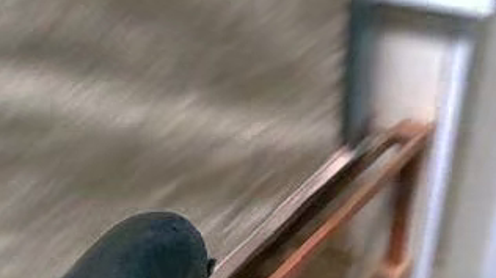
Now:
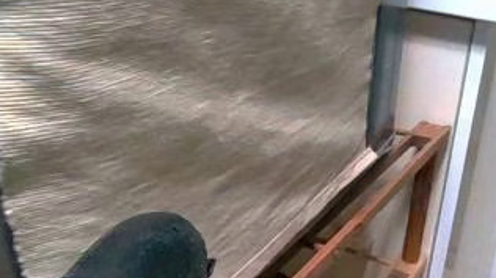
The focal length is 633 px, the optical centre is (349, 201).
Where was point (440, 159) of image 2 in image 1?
[423, 158]
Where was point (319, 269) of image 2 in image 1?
[292, 274]
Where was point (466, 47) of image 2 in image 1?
[449, 43]
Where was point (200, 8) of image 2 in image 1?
[129, 4]
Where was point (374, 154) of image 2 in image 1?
[348, 156]
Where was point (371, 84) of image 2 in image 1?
[344, 81]
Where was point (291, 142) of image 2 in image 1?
[249, 147]
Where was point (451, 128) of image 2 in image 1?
[434, 125]
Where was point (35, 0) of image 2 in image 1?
out of view
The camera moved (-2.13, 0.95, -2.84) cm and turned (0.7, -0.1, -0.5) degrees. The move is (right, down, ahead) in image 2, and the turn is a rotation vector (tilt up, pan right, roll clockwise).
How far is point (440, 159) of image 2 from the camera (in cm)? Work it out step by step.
In image 1: (423, 158)
Lens distortion: small
Without the rotation = (423, 158) rotated by (-0.7, 0.1, 0.5) degrees = (424, 166)
Shift in x = 424 - 440 = -16 px
Pixels from centre = 424 - 349 = 75 px
Depth = (focal length · move right - pixels from centre · move ahead) / shift = (633 · (-2.13) - 75 · (-2.84)) / (-16) = (-1348.29 - (-213)) / (-16) = -1135.29 / (-16) = 71.0 cm
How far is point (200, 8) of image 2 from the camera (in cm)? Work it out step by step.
In image 1: (129, 4)
Lens distortion: small
Without the rotation = (129, 4) rotated by (-0.7, 0.1, 0.5) degrees = (133, 11)
Shift in x = 133 - 200 = -67 px
Pixels from centre = 133 - 349 = -216 px
Depth = (focal length · move right - pixels from centre · move ahead) / shift = (633 · (-2.13) - (-216) · (-2.84)) / (-67) = (-1348.29 - 613.44) / (-67) = -1961.73 / (-67) = 29.3 cm
